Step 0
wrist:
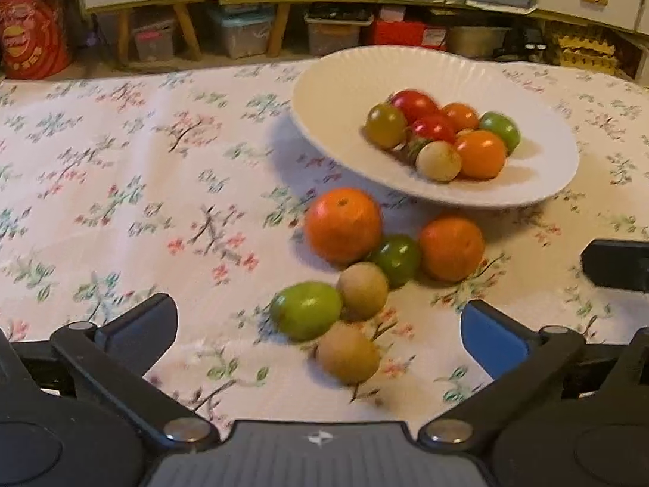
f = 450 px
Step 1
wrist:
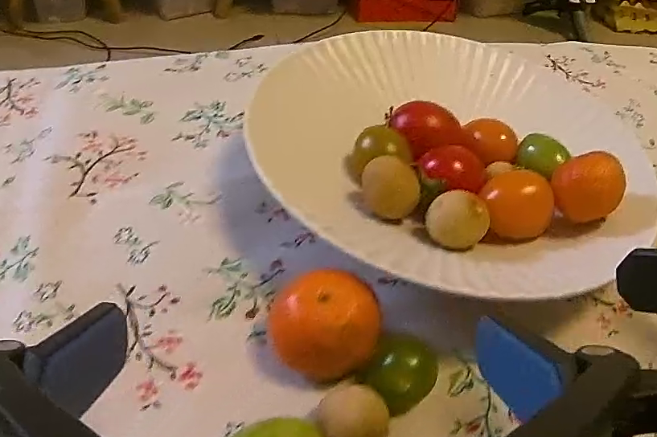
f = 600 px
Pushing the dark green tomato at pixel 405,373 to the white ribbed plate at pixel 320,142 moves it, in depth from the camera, farther
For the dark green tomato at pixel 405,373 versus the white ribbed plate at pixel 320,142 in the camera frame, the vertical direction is down.
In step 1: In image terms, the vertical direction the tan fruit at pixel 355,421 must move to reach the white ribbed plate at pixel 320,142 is up.
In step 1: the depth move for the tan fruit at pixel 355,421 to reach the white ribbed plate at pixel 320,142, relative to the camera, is farther
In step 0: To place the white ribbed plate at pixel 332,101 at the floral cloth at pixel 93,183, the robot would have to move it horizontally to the left in the image.
